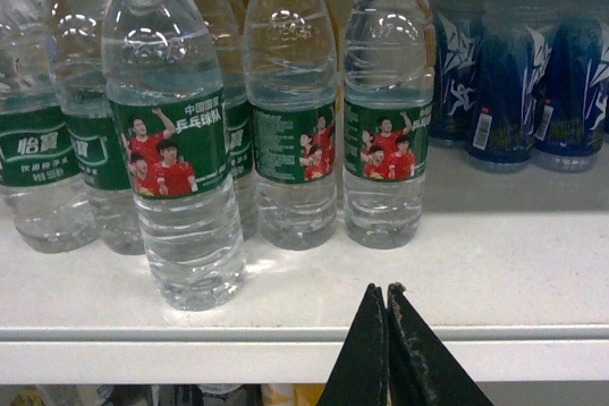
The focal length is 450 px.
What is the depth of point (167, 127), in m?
0.23
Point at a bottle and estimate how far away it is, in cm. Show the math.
Location: (161, 68)
Edges: (115, 117), (222, 102)
Size in the image = sqrt((222 - 115)**2 + (117 - 102)**2) = 108 px
Real size ~ 5.5 cm
Depth = focal length * real size / size in the image = 450 * 5.5 / 108 = 22.9 cm
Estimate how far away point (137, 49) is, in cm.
21.9
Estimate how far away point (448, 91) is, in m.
0.49
